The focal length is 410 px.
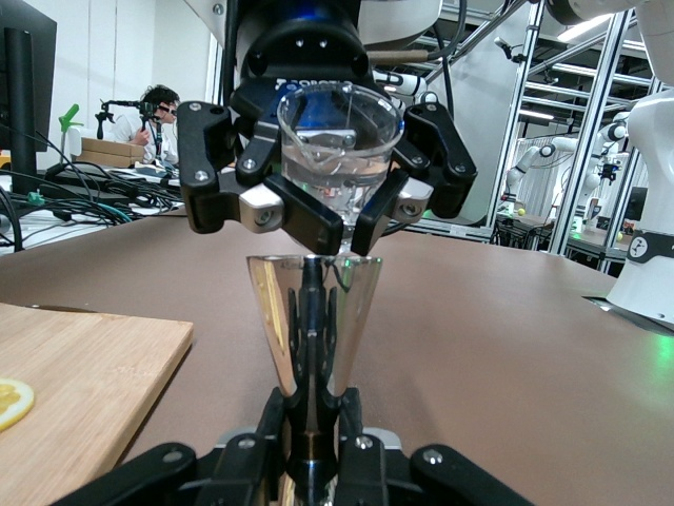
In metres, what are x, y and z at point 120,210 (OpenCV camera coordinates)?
(-0.482, -0.103, 0.889)

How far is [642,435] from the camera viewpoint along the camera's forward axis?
13.06 inches

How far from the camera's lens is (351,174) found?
16.9 centimetres

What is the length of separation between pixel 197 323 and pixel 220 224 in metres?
0.258

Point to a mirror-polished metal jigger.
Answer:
(315, 328)

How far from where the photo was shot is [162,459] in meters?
0.107

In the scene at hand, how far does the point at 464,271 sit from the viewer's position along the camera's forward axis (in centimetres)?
87.2

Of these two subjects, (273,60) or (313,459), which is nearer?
(313,459)

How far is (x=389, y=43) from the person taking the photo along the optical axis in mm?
259

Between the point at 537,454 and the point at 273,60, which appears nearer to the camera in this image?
the point at 273,60

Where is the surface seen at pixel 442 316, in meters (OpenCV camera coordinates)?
(0.138, 0.080, 0.552)

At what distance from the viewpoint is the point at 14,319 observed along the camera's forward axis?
0.322m

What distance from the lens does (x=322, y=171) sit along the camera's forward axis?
6.56 inches

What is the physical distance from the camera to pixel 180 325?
14.13 inches

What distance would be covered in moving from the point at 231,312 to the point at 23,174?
637 mm

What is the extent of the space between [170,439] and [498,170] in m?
2.019

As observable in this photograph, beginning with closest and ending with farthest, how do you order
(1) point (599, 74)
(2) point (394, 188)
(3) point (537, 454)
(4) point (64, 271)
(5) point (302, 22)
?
(2) point (394, 188), (5) point (302, 22), (3) point (537, 454), (4) point (64, 271), (1) point (599, 74)

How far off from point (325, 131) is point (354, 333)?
92 mm
